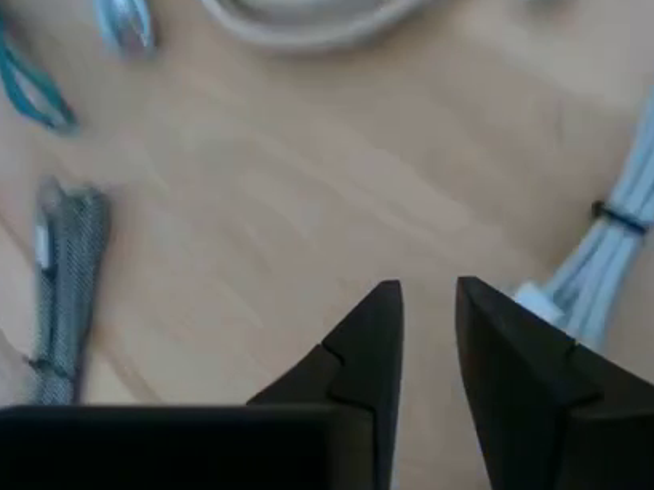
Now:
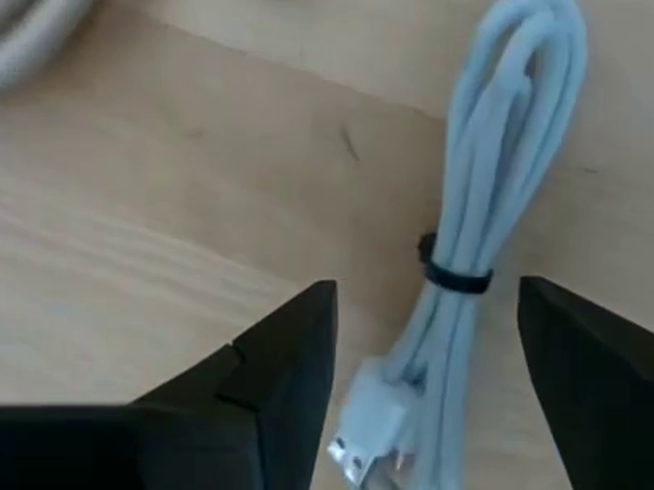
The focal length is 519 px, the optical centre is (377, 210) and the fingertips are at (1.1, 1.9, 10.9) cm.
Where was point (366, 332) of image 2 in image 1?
[526, 268]
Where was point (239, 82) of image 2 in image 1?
[494, 72]
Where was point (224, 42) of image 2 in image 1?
[494, 45]
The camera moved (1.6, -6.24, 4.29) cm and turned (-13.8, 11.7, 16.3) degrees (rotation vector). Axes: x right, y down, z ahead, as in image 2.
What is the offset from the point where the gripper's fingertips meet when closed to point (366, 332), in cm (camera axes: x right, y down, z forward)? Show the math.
Match in image 1: (526, 268)
Lens distortion: small
With the camera's turn undone = (526, 268) rotated by (13.8, -11.7, -16.3) degrees = (410, 115)
Parallax in y = 115 - 332 = -217 px
Pixels from centre = 115 - 210 = -95 px
Depth = (focal length · move down - pixels from centre · move ahead) / parallax = (519 · (-6.24) - (-95) · 4.29) / (-217) = (-3238.56 - (-407.55)) / (-217) = -2831.01 / (-217) = 13.0 cm
Right of the camera = (x - centre x) · depth / focal length = (366 - 377) · 13.0 / 519 = -0.3 cm
Down from the camera = (y - centre y) · depth / focal length = (332 - 210) · 13.0 / 519 = 3.1 cm
From the fingertips = (right, down, depth) - fingertips = (-0.3, 3.1, 13.0) - (1.1, 1.9, 10.9) = (-1.4, 1.2, 2.1) cm
If I closed now, would that point be between the fingertips? no
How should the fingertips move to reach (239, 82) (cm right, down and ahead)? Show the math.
Match in image 1: (494, 72)
Lens distortion: small
With the camera's turn undone = (494, 72) rotated by (13.8, -11.7, -16.3) degrees = (328, -84)
Parallax in y = -84 - 82 = -166 px
Pixels from centre = -84 - 210 = -294 px
Depth = (focal length · move down - pixels from centre · move ahead) / parallax = (519 · (-6.24) - (-294) · 4.29) / (-166) = (-3238.56 - (-1261.26)) / (-166) = -1977.3 / (-166) = 11.9 cm
Right of the camera = (x - centre x) · depth / focal length = (239 - 377) · 11.9 / 519 = -3.2 cm
Down from the camera = (y - centre y) · depth / focal length = (82 - 210) · 11.9 / 519 = -2.9 cm
From the fingertips = (right, down, depth) - fingertips = (-3.2, -2.9, 11.9) - (1.1, 1.9, 10.9) = (-4.3, -4.8, 1.0) cm
If I closed now, would that point be between the fingertips? no
